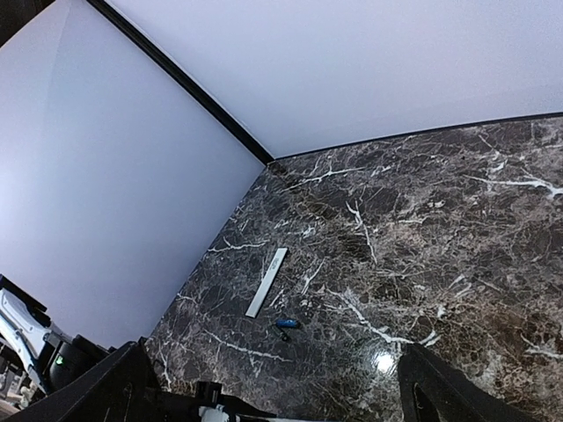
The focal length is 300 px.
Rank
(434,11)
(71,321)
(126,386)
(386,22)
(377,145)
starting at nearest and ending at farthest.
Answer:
(126,386), (434,11), (386,22), (377,145), (71,321)

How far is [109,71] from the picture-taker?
75.7 cm

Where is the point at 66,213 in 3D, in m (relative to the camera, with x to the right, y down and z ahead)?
(-0.578, 0.003, 0.708)

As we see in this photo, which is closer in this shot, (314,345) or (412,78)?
(314,345)

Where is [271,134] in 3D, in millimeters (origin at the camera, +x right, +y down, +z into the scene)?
(-5, -237, 899)

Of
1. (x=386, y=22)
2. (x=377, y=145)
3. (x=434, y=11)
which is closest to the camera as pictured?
(x=434, y=11)

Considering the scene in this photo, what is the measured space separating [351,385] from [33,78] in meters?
1.042

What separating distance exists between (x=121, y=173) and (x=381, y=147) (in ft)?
2.276

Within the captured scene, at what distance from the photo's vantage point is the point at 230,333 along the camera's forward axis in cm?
54.1

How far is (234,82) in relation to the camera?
77.5 centimetres

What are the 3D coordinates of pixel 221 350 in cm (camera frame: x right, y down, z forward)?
(-9.8, 26.2, 52.5)

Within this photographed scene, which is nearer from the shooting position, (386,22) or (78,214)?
(386,22)

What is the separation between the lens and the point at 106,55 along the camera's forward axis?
74.5cm

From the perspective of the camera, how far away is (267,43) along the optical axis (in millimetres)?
588

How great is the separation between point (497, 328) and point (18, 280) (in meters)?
1.021

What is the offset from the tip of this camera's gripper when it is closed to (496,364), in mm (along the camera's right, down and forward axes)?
(214, 95, 115)

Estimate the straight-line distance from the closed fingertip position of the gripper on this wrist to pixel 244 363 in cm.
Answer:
42.0

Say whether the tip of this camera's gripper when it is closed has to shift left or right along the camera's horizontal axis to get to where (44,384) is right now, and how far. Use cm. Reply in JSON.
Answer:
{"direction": "left", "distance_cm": 23.6}

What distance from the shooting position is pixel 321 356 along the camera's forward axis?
1.214ft

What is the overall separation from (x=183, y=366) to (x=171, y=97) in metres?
0.765

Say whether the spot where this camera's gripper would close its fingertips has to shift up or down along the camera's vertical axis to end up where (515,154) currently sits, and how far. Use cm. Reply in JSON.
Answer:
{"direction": "up", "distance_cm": 13.4}

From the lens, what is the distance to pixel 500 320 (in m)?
0.233

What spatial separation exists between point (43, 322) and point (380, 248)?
1.817 feet

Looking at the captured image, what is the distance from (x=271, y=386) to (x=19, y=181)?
813 millimetres

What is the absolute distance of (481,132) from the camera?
0.401 m

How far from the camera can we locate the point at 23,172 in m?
0.634

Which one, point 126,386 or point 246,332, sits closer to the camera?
point 126,386
